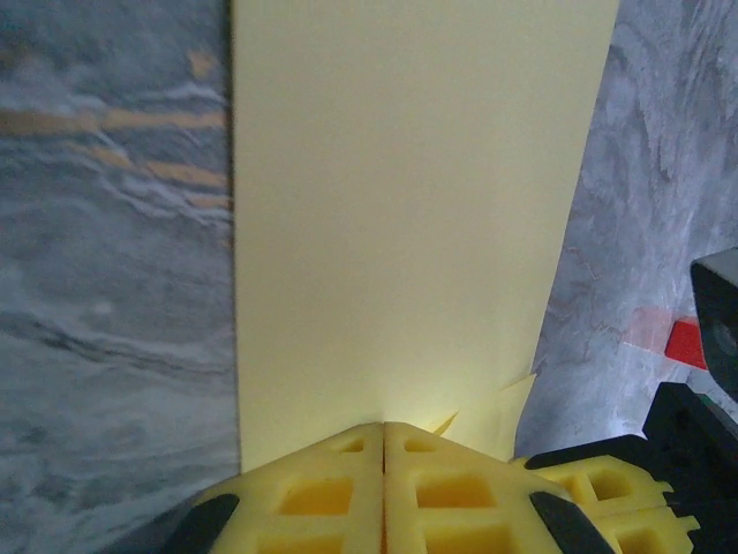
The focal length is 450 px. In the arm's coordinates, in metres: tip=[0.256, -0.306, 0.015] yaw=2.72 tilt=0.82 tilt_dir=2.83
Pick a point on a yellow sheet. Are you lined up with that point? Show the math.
Yellow sheet: pixel (411, 133)
Going straight down, the gripper lands at: (374, 443)
Error right in the picture ≈ 0.008 m
Error up in the picture ≈ 0.061 m
Picture right, in the arm's axes = (cos(yaw), sin(yaw)) = (cos(2.72), sin(2.72)) = (-0.912, 0.409)
Picture up, in the arm's axes = (-sin(yaw), cos(yaw)) = (-0.409, -0.912)
Move = error right * picture right + error up * picture up = 0.008 * (-0.912, 0.409) + 0.061 * (-0.409, -0.912) = (-0.032, -0.052) m
Goal = tip + move = (0.256, -0.306) + (-0.032, -0.052) = (0.224, -0.358) m
Length of the move = sqrt((-0.032)^2 + (-0.052)^2) = 0.061 m
Lined up (within 0.02 m)? 0.061 >= 0.02, so no
